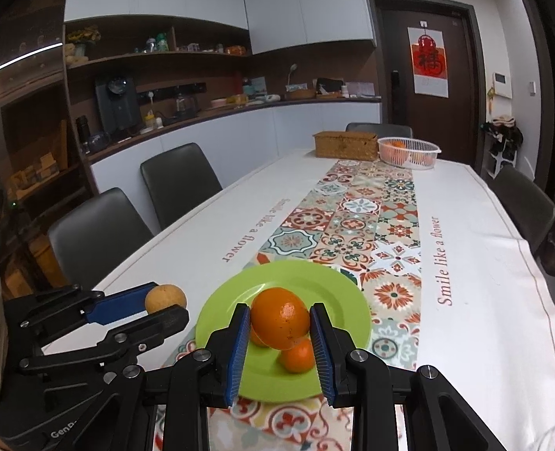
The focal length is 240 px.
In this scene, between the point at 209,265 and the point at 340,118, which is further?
the point at 340,118

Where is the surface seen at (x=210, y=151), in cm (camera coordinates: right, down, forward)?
(-39.3, -43.9, 133.5)

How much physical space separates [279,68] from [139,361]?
236.5 cm

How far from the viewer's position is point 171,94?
1.420m

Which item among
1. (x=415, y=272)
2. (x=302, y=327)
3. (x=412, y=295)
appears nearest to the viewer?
(x=302, y=327)

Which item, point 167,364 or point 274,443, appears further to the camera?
point 167,364

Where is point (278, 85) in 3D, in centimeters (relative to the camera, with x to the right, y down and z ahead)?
(0.8, -133.1, 201.0)

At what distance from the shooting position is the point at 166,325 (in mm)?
118

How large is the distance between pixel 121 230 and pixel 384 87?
2.077 metres

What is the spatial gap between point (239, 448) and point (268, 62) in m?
2.503

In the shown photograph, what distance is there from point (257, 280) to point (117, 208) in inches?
28.24

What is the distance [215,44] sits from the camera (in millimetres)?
1622

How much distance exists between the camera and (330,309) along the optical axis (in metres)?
0.294

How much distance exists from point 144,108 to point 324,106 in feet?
4.306

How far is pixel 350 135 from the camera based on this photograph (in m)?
0.884

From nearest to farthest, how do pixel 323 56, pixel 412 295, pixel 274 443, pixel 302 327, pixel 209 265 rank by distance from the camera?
pixel 302 327, pixel 274 443, pixel 412 295, pixel 209 265, pixel 323 56

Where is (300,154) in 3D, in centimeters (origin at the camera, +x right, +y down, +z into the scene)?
(10.5, -32.3, 106.1)

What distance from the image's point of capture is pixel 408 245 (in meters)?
0.395

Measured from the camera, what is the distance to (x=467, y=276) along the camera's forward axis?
300 millimetres

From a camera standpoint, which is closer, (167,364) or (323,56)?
(167,364)

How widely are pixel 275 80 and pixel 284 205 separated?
6.334 ft

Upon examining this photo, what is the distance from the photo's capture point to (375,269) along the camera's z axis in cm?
35.5

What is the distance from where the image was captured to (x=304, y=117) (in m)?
1.825
